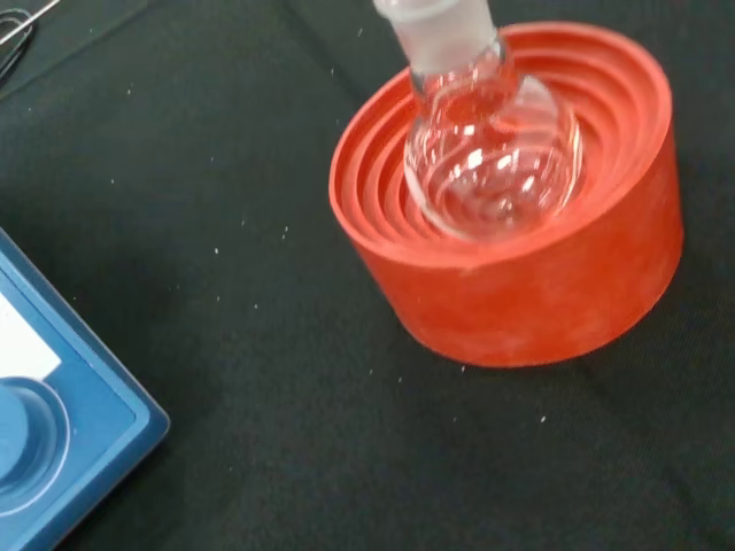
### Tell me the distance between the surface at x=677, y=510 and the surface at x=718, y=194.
99 mm

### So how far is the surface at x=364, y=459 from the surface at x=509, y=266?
75 mm

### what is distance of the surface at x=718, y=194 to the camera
215 mm

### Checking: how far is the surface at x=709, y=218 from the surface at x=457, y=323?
85 mm

